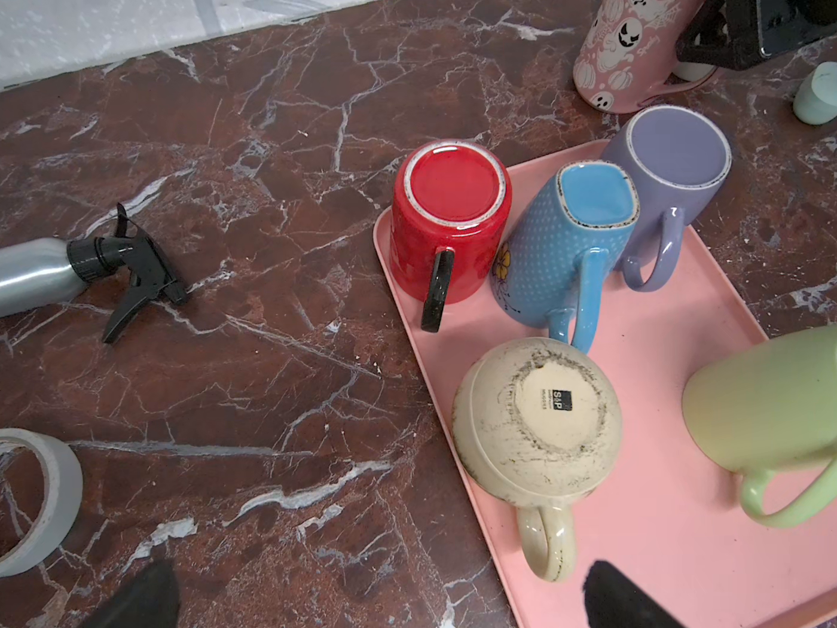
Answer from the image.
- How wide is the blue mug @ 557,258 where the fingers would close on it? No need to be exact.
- ~0.07 metres
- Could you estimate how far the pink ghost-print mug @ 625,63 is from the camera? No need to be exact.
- ~0.37 metres
